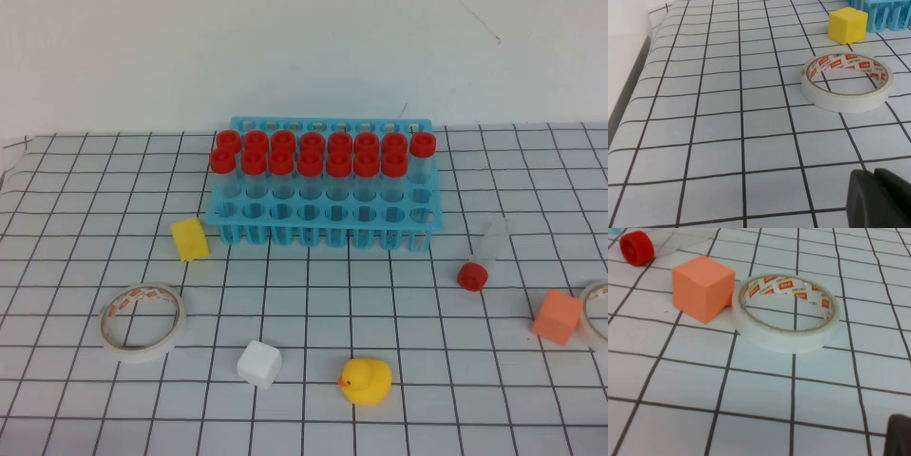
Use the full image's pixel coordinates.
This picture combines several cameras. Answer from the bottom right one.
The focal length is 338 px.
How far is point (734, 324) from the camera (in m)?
0.274
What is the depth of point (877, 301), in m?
0.339
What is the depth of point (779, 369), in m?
0.249
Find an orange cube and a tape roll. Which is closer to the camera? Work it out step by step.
Orange cube: pixel (702, 287), depth ≈ 25.4 cm
Tape roll: pixel (785, 312), depth ≈ 30.2 cm
Comparison: 25.4 < 30.2
Closer: orange cube
